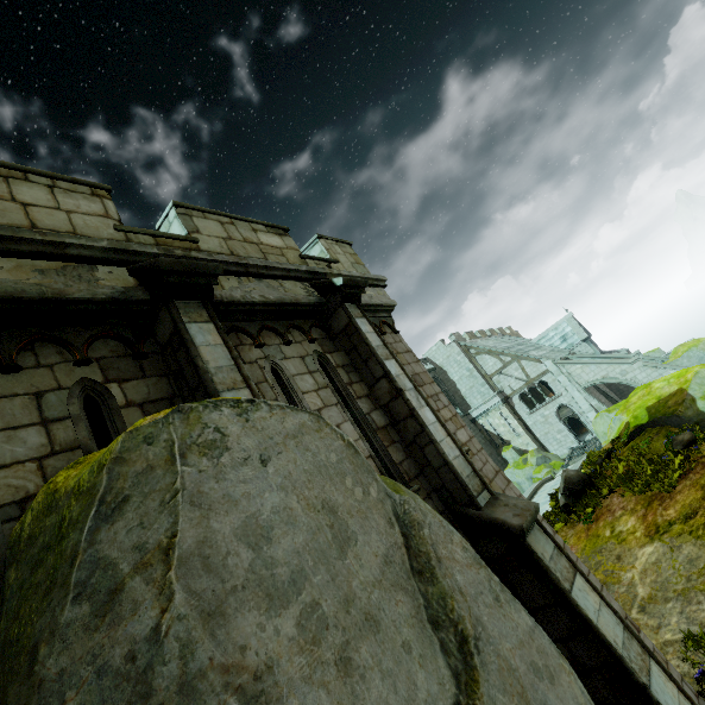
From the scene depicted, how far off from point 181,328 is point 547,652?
4.13 m

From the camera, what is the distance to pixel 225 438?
215 cm

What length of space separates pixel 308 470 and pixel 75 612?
1218mm

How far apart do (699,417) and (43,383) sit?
638 inches

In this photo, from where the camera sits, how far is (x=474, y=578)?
2.62m

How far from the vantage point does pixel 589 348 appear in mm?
39423

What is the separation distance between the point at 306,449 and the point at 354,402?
11.4 feet

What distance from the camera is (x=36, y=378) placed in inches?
131

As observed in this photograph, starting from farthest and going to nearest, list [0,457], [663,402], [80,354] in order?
[663,402]
[80,354]
[0,457]

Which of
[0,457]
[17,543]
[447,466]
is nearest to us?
[17,543]

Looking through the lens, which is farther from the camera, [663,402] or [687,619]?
[663,402]

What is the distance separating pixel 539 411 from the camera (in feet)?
109

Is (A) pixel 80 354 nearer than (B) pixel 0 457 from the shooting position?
No

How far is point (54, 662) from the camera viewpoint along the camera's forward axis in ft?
5.03

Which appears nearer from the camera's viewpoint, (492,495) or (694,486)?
(492,495)

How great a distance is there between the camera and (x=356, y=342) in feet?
21.1

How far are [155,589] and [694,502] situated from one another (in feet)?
41.9

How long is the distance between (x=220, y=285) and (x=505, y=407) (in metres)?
33.1

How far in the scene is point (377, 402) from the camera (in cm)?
626

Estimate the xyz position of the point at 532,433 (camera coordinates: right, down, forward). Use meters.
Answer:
(15.80, 7.10, 33.60)

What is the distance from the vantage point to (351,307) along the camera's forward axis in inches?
267

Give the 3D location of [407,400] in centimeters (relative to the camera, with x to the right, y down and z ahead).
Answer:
(86, 74, 596)

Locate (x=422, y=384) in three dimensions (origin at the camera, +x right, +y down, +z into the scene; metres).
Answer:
(1.40, 0.64, 7.59)
